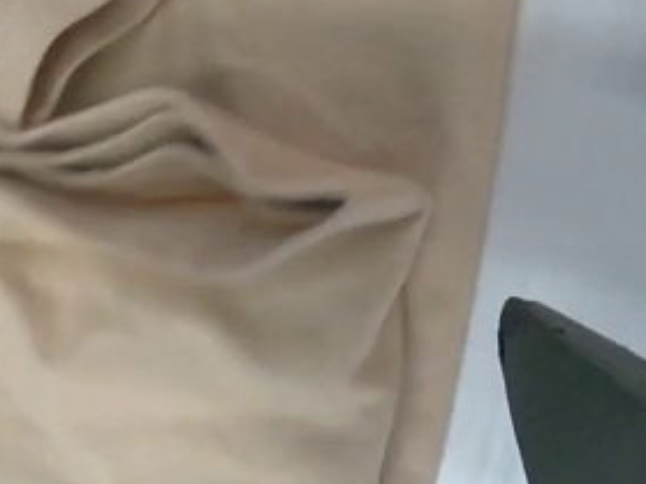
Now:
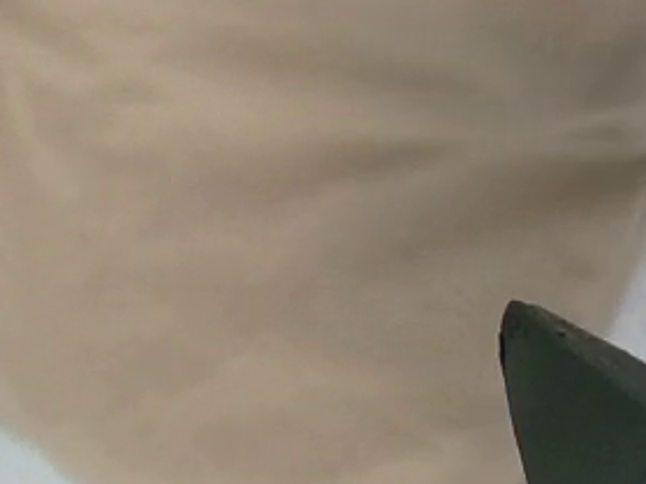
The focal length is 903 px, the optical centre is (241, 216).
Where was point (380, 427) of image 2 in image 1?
out of view
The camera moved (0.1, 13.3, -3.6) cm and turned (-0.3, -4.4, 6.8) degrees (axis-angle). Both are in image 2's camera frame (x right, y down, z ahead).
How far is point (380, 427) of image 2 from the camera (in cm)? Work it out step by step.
Match in image 1: out of view, so can't triangulate
Depth by eye ≈ 29.2 cm
